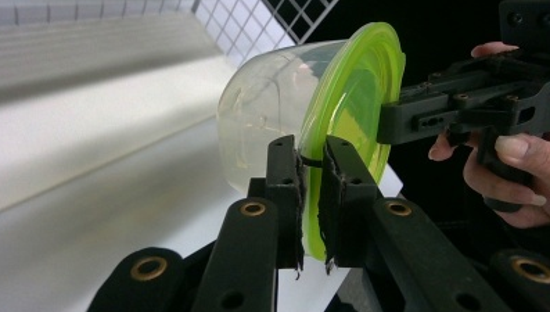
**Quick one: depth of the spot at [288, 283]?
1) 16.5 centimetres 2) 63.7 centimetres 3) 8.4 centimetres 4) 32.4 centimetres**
4

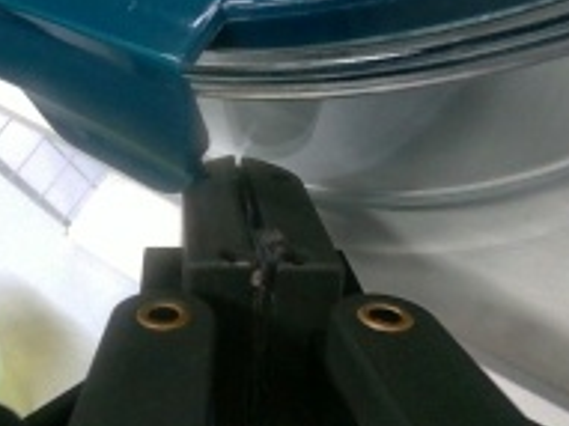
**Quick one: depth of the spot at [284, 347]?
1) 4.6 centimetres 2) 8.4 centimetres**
2

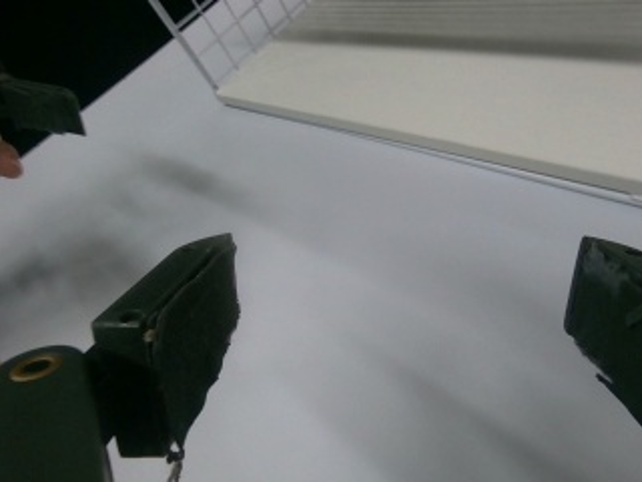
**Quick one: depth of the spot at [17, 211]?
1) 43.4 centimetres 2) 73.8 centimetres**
1

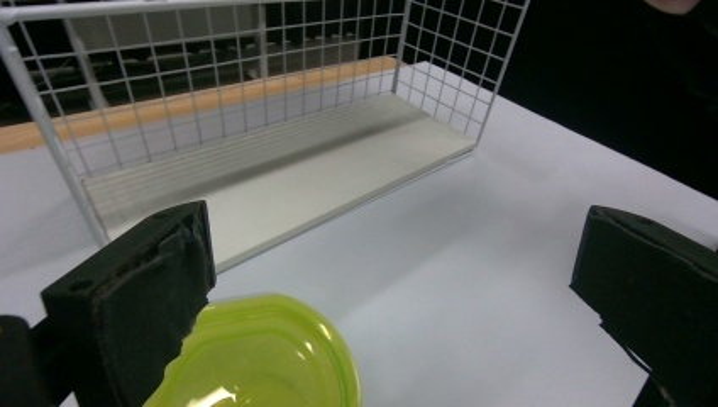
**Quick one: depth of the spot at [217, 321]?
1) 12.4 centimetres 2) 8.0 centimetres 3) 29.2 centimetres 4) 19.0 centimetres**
4

